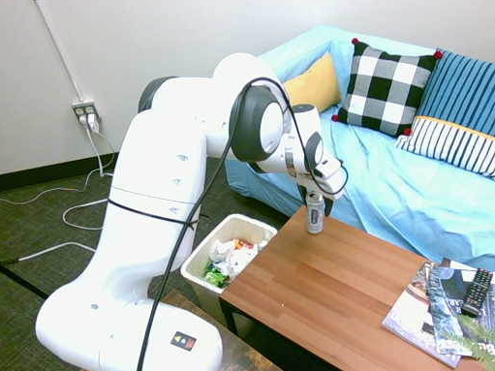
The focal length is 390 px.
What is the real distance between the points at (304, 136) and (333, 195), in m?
0.206
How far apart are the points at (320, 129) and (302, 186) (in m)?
0.224
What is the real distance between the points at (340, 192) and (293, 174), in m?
0.164
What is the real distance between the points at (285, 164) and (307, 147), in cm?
6.7
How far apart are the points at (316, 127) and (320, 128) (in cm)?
2.6
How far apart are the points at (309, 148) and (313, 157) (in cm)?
2.3
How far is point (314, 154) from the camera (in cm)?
89.7
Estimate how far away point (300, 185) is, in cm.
115.7
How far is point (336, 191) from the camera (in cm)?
103.4
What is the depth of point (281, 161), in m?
0.910
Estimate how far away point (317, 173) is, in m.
1.013
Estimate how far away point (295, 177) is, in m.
1.135
